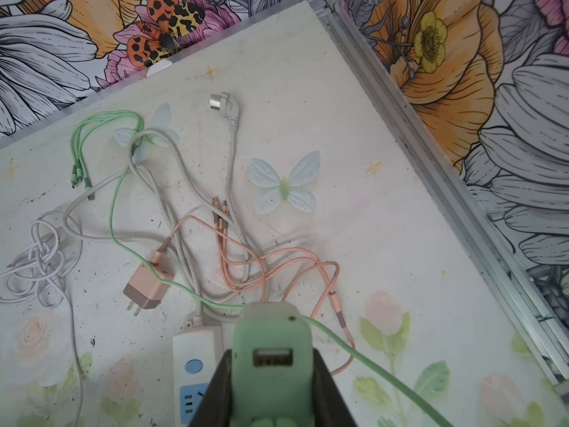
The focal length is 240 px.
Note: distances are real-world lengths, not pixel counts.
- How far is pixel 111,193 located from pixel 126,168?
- ~0.043 meters.
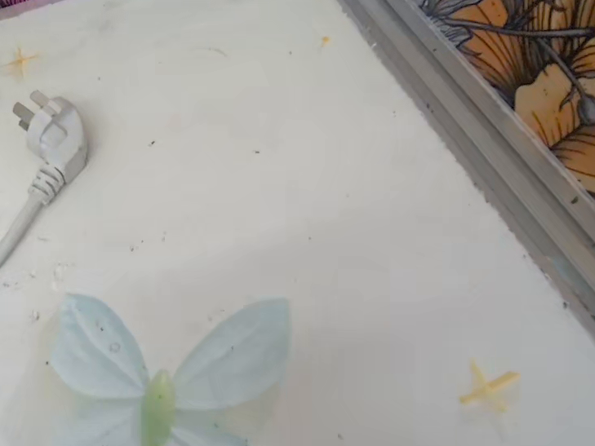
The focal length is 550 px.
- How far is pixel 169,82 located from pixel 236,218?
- ~0.103 meters.
